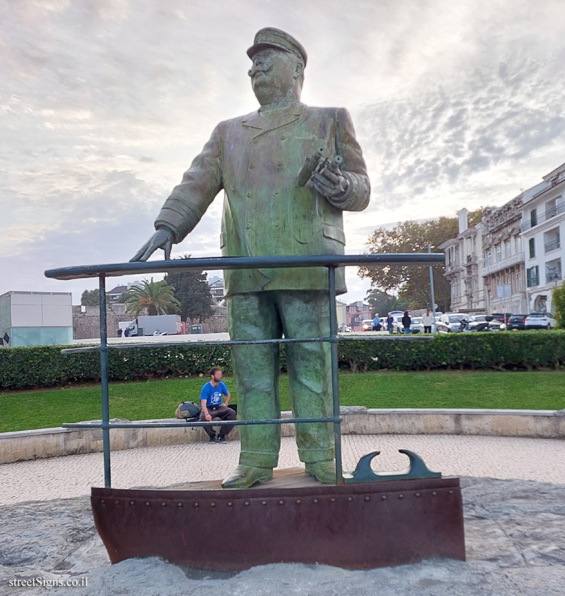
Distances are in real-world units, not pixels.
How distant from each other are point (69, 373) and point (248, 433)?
10.3m

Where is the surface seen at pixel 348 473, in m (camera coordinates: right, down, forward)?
(0.34, 0.91, 3.13)

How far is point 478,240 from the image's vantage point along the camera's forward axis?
59281 millimetres

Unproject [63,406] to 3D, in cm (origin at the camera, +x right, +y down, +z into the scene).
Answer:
(-391, 194, 1079)

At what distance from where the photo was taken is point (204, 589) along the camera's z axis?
2637mm

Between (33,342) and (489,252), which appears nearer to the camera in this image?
(33,342)

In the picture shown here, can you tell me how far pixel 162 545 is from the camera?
2.94 metres

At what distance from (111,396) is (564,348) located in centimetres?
945

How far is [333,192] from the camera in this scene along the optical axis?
325 cm

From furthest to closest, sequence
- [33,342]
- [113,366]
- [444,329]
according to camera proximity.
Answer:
[444,329] → [33,342] → [113,366]

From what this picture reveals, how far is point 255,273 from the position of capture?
3.46 metres

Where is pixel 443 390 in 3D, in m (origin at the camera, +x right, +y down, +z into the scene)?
(2.96, 1.70, 11.08)

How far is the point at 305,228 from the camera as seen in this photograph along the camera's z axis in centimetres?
344

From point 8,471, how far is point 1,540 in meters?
4.02

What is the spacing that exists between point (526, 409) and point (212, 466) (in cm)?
490

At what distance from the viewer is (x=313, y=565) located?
2.81 m

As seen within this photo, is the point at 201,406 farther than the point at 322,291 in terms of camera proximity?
Yes

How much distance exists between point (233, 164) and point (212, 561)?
222 cm

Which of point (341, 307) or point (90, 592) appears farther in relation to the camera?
point (341, 307)

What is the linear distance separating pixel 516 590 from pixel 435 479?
56cm

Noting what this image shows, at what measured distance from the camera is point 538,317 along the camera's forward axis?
3119cm

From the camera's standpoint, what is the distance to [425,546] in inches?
112

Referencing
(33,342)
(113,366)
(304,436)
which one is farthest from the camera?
(33,342)
